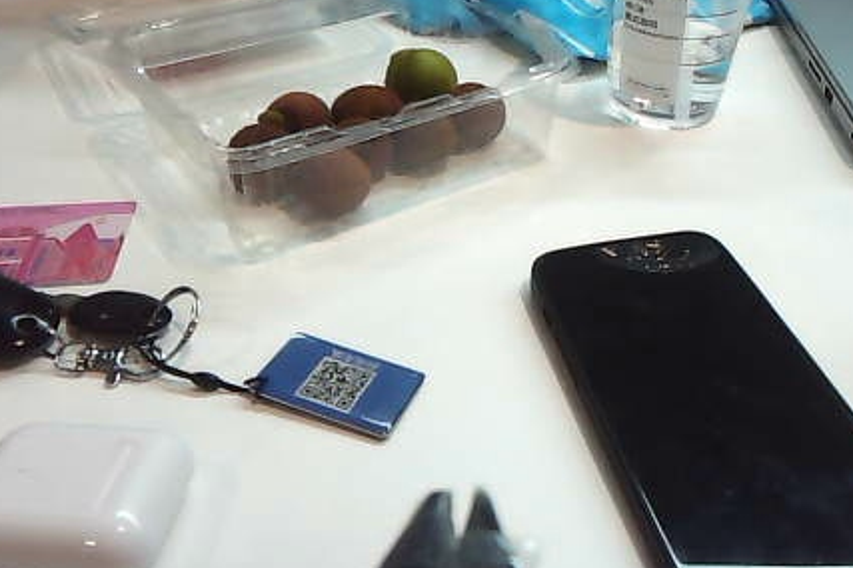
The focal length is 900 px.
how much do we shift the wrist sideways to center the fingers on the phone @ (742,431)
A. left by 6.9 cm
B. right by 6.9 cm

B. right by 6.9 cm

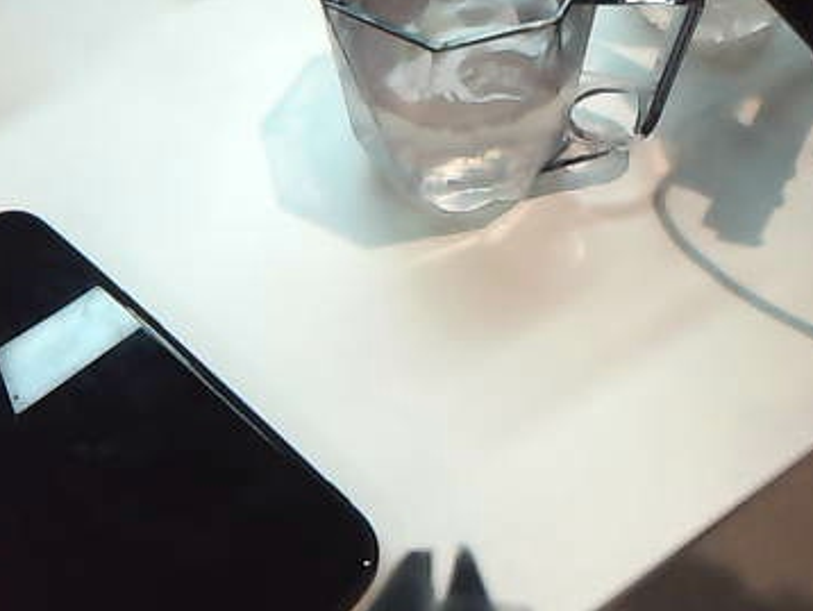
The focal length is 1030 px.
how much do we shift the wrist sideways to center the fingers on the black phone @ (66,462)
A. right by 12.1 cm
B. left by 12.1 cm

B. left by 12.1 cm

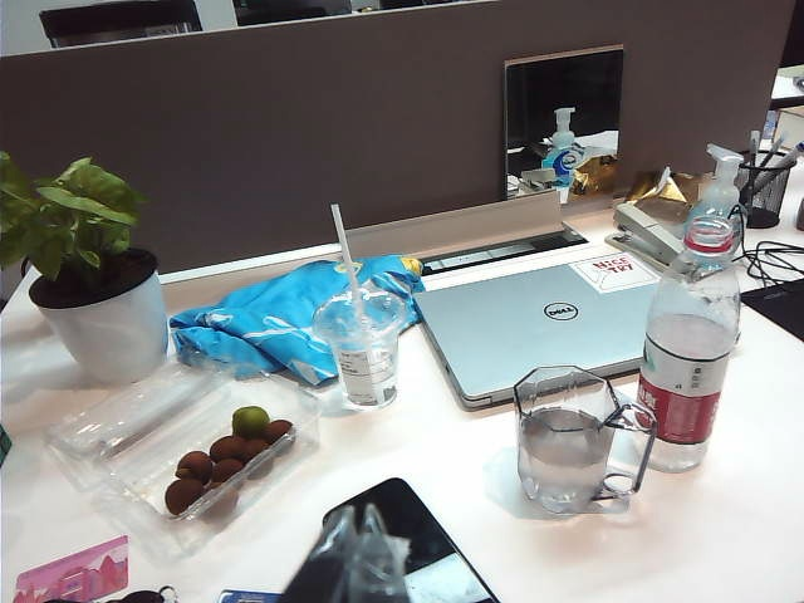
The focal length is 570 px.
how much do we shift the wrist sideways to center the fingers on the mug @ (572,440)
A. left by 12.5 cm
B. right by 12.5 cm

B. right by 12.5 cm

